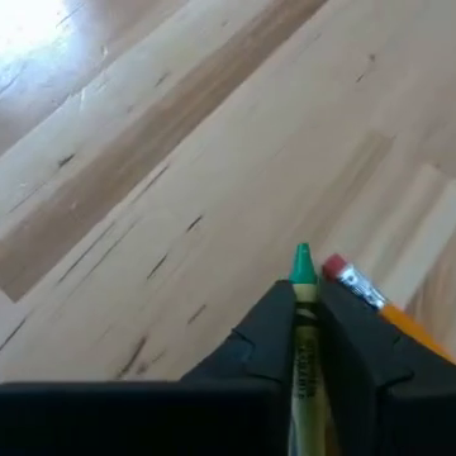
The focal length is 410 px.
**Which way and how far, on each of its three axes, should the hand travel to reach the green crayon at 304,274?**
0.1 cm to the left, 0.8 cm up, 0.2 cm forward

